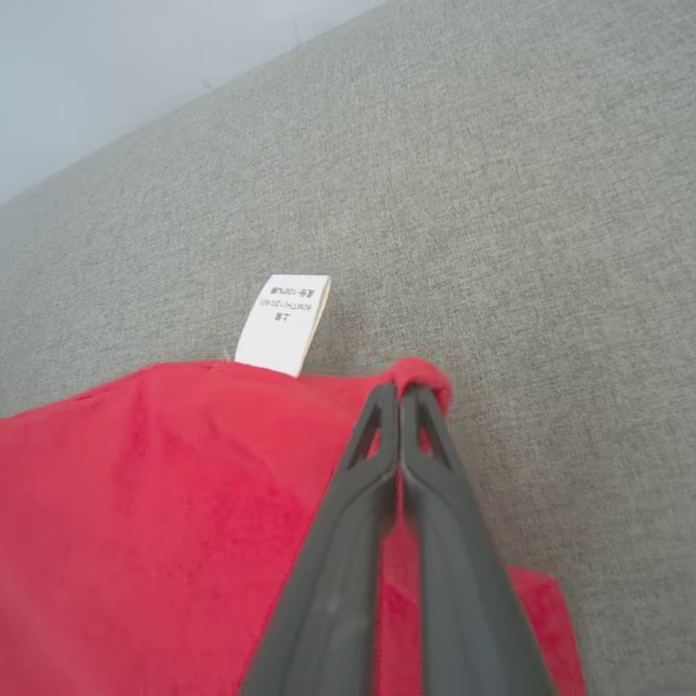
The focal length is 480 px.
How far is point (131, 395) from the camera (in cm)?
17.6
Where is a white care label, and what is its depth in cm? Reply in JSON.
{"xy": [283, 324], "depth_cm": 14.3}
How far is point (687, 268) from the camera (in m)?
0.14
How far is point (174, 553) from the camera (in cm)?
15.0
